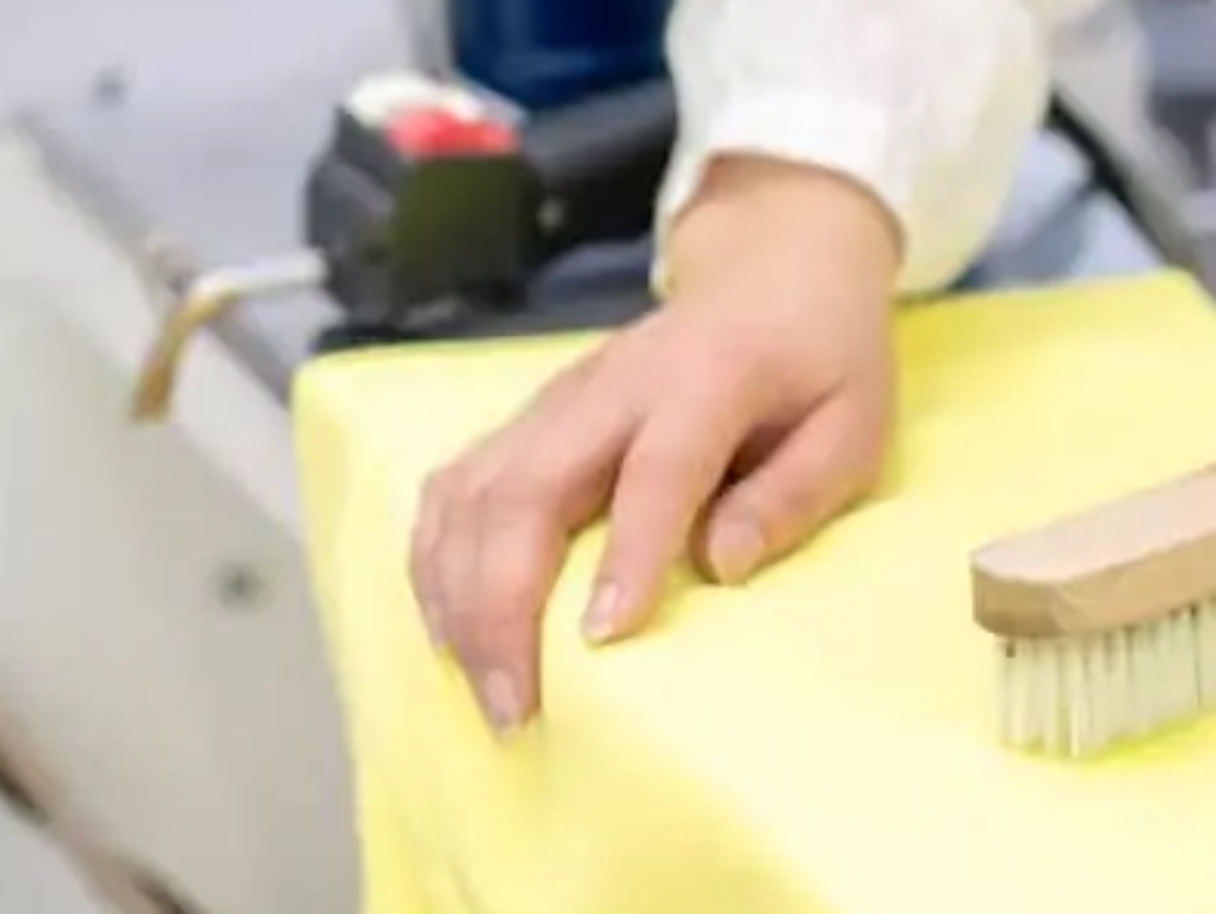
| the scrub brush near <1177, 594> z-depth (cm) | 115.9 |
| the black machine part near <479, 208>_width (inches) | 2.4 |
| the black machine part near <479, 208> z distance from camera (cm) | 158.9 |
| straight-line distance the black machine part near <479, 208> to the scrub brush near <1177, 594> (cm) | 48.3 |
